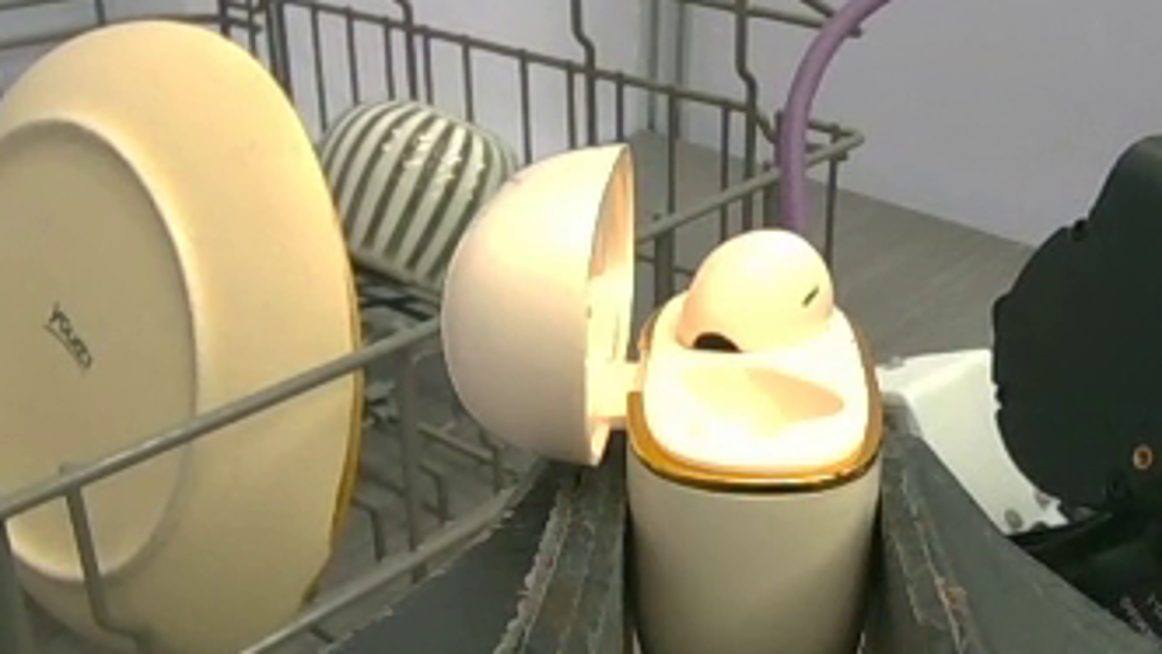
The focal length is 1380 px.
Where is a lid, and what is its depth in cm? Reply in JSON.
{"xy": [537, 309], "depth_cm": 11.1}
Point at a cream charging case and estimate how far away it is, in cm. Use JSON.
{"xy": [754, 449], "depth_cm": 11.4}
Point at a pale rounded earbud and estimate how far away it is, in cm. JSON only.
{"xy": [761, 299], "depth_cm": 12.7}
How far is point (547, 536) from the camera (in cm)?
10.7
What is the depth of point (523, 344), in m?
0.111
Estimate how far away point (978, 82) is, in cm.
91.3
